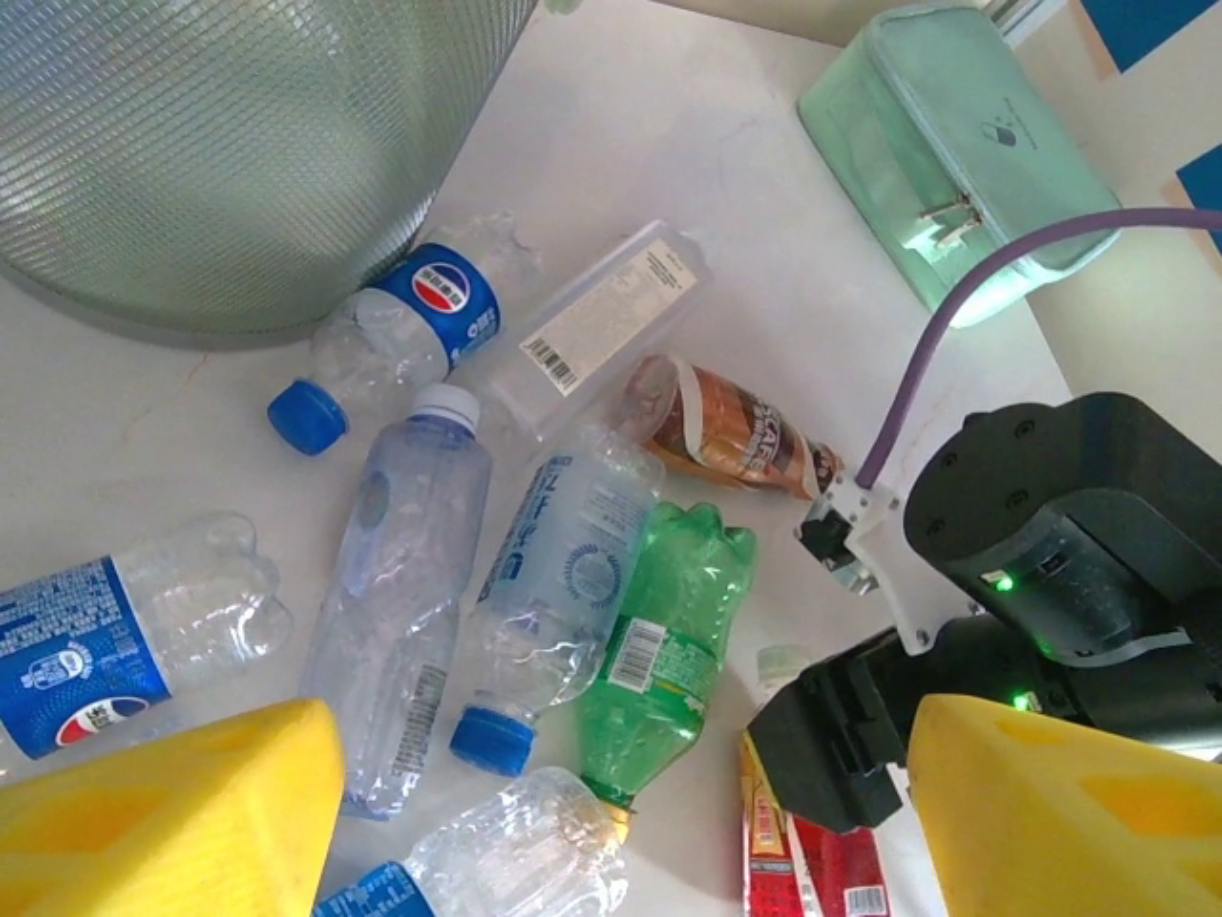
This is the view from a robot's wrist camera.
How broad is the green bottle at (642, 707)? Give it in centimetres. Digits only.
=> 5.1
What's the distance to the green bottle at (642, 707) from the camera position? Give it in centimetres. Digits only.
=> 32.5
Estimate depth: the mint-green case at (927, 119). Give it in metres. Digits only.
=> 0.563
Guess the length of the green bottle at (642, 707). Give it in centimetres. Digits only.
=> 14.0
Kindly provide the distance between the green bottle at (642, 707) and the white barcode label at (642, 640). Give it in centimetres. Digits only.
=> 2.9
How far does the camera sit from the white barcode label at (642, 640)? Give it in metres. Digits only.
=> 0.336
